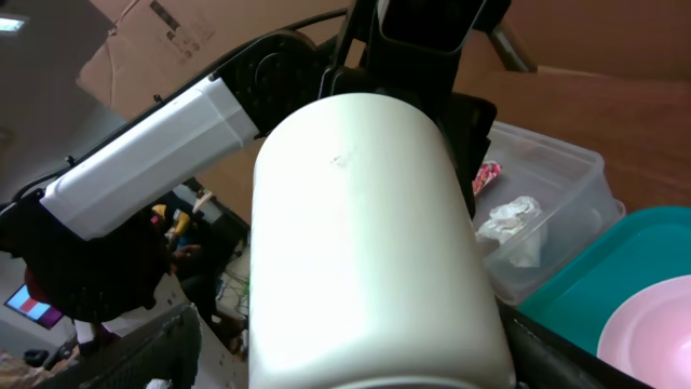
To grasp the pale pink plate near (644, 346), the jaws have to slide right.
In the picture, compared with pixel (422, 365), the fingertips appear higher.
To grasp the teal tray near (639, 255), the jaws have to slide right.
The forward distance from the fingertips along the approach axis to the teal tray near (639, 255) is 25 centimetres.
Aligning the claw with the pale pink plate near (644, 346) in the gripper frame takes 27 centimetres right and 19 centimetres down.
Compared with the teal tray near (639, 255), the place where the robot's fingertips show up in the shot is lower.
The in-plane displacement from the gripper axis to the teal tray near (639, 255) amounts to 33 centimetres right and 15 centimetres down.
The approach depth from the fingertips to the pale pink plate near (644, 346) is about 16 centimetres.
